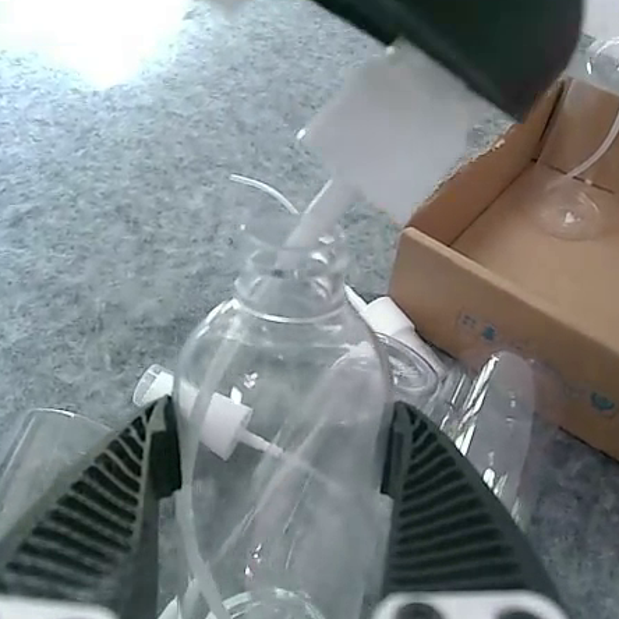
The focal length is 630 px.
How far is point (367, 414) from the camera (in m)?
0.128
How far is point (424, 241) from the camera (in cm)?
28.7
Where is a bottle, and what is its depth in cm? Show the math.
Position in the image: (279, 510)
Opposite edges: (181, 421), (388, 421)
Size in pixels = 388 - 181 = 207 px
True size ~ 4.2 cm
Distance = focal length * true size / size in pixels = 630 * 4.2 / 207 = 12.8 cm
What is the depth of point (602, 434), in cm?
28.7
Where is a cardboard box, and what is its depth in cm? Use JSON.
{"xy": [616, 312], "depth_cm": 35.0}
